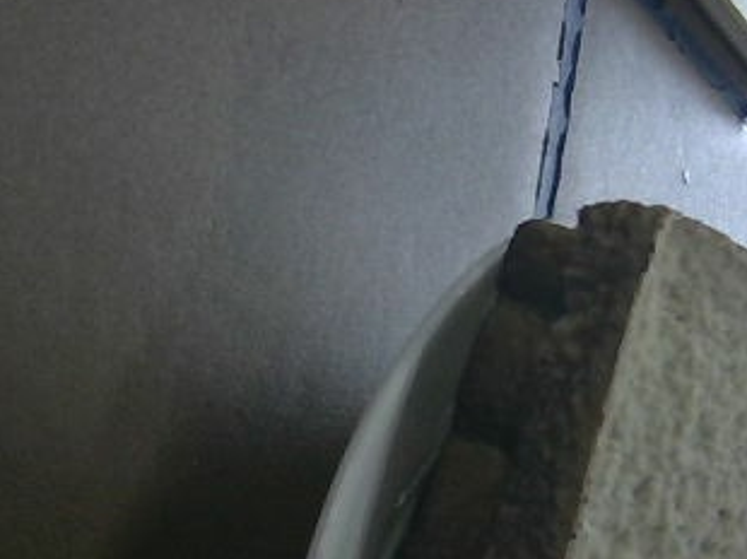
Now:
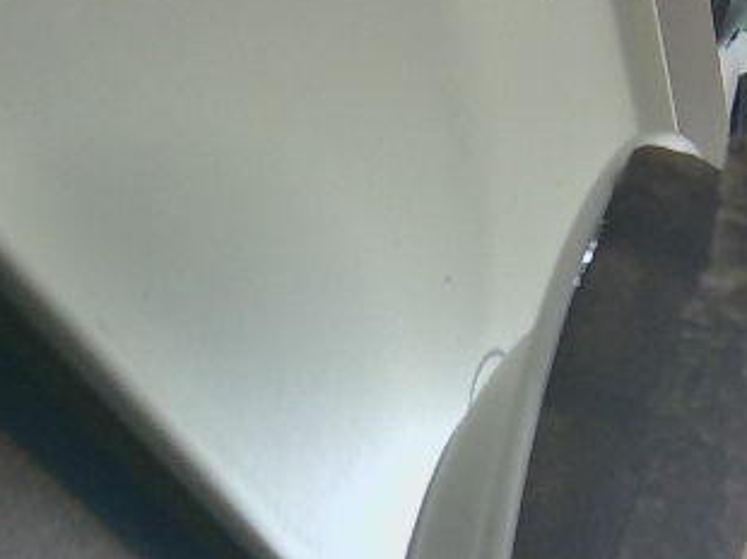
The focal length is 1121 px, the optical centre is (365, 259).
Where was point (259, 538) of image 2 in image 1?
out of view
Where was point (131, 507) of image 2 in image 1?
out of view
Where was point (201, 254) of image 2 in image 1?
out of view
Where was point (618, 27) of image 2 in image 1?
out of view
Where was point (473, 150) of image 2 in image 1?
out of view
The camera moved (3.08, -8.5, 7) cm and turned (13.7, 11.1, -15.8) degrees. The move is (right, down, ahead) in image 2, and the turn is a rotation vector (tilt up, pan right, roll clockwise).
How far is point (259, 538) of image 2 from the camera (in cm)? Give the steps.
In image 1: out of view, so can't triangulate
Depth by eye: about 20.3 cm
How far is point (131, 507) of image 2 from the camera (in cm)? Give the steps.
In image 1: out of view, so can't triangulate
Depth by eye: about 19.1 cm
